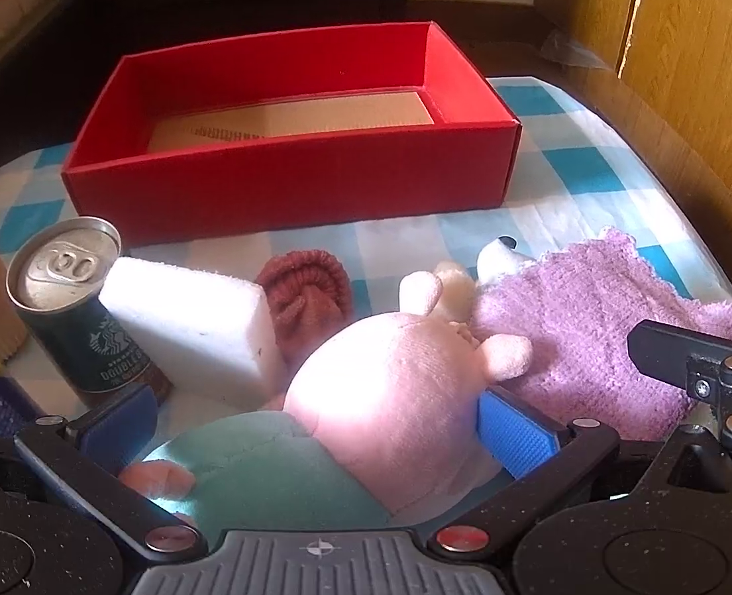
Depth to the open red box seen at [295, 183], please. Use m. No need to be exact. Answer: 0.29m
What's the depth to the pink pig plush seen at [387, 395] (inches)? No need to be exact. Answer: 5in
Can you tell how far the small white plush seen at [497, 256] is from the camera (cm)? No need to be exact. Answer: 23cm
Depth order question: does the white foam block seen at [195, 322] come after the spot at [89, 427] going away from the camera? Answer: yes
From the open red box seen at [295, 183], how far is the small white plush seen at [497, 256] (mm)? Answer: 130mm
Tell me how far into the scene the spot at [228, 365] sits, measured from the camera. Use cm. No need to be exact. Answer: 17cm
